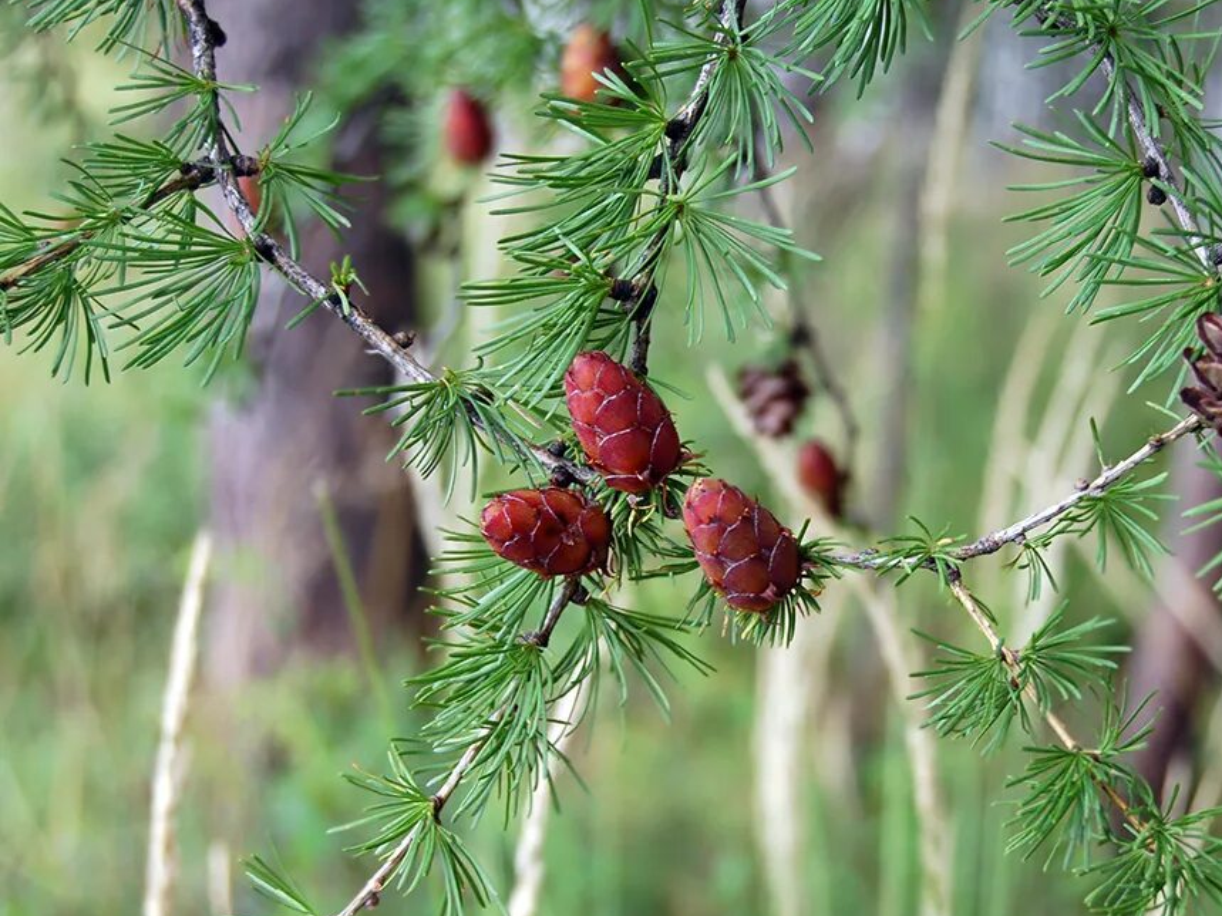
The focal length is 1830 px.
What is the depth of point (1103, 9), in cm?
35.9
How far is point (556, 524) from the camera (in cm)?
34.9
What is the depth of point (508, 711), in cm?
36.6
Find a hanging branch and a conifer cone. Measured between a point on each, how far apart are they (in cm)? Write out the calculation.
Hanging branch: at (416, 832), depth ~ 36.3 cm
Conifer cone: at (620, 423), depth ~ 34.9 cm
Offset in the image plane ~ 9.1 cm
Depth offset = 36.3 - 34.9 = 1.4 cm
Straight-line distance = sqrt(offset in the image plane**2 + depth offset**2) = sqrt(9.1**2 + 1.4**2) = 9.2 cm
